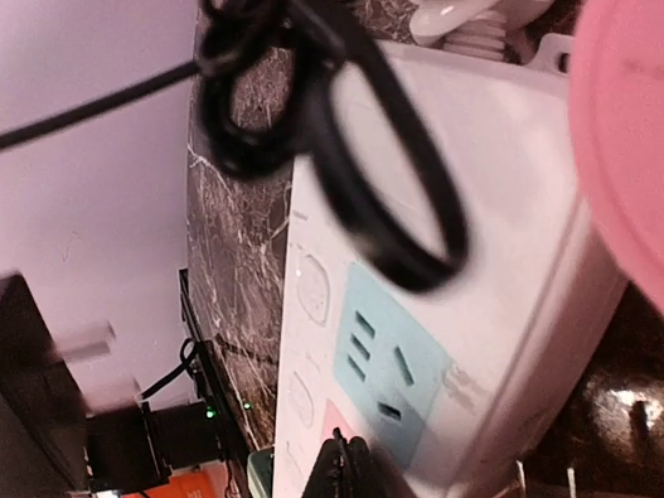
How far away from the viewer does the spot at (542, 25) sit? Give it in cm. 7.1 cm
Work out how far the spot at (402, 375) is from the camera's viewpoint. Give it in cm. 7.8 cm
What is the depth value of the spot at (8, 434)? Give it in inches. 1.9 in
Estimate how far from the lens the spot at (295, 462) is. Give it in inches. 5.6 in
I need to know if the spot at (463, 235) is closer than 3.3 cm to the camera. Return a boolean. false
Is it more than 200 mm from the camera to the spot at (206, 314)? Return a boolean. true
